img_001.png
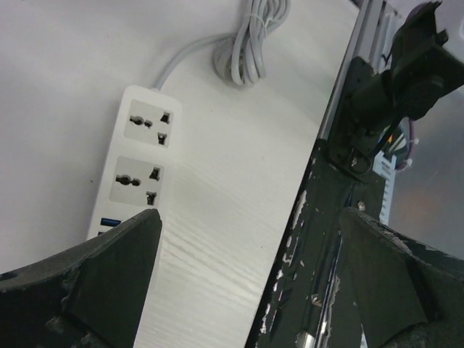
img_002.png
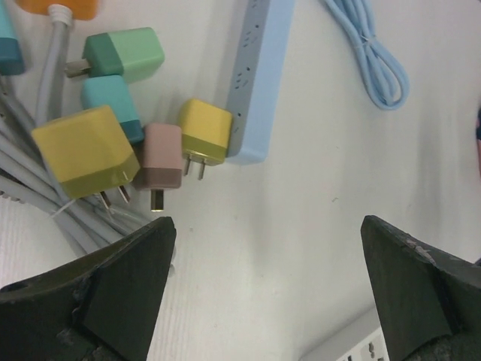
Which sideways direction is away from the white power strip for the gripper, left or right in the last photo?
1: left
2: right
1: left
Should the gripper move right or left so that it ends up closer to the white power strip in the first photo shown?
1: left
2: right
1: left
